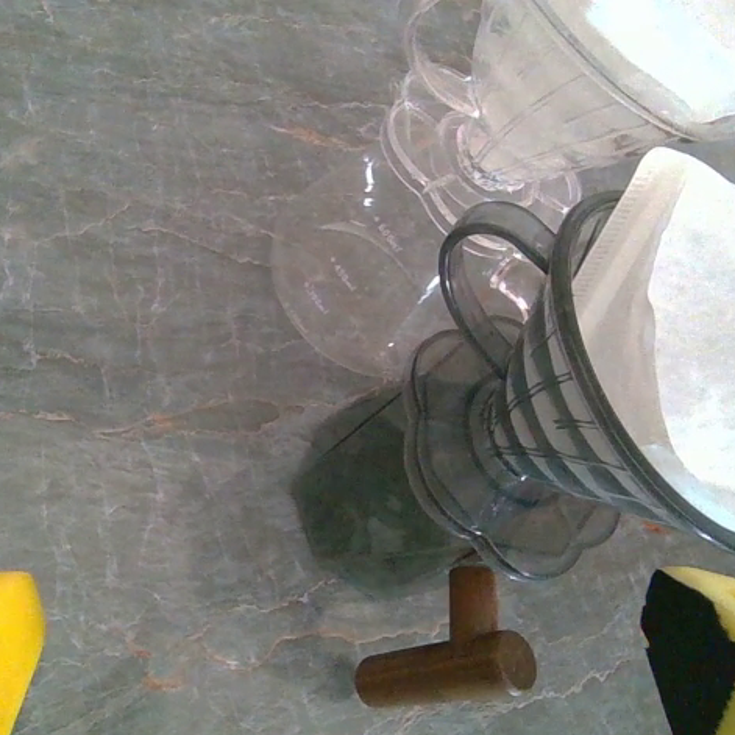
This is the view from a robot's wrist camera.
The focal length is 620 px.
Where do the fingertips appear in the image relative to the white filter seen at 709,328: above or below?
The fingertips appear below the white filter seen at 709,328 in the image.

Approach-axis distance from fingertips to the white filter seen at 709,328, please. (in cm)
6.6 centimeters along the approach axis.

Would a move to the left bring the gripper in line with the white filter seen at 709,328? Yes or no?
no

